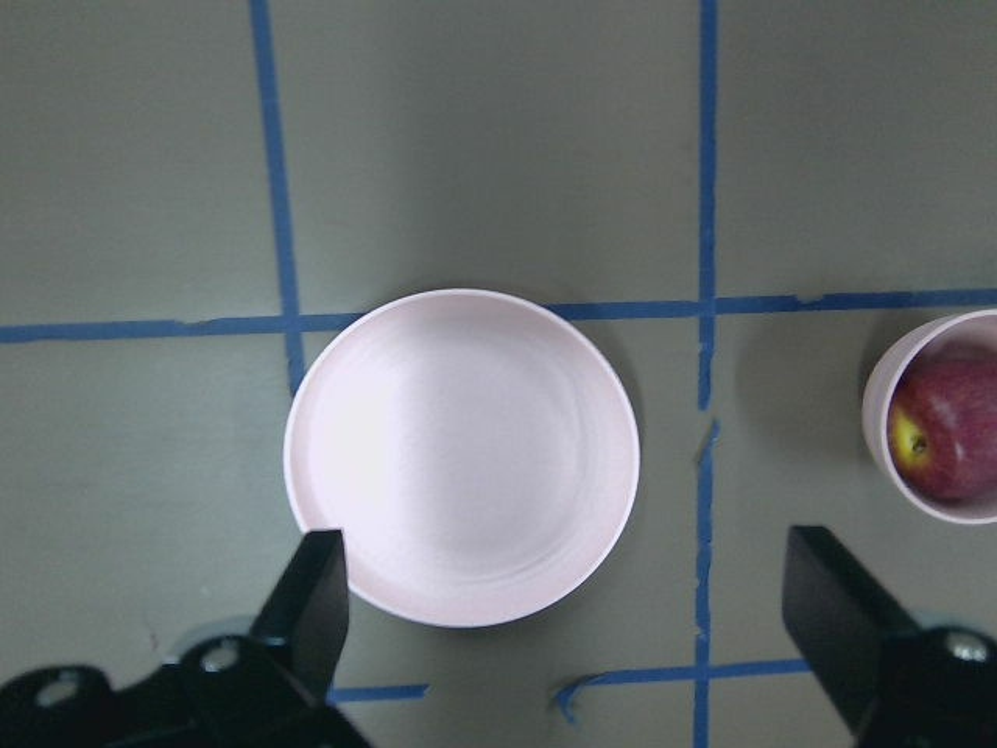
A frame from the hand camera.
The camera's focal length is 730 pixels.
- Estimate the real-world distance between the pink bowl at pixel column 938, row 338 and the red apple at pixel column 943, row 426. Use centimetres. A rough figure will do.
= 6
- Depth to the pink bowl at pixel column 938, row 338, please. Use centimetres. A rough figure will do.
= 41
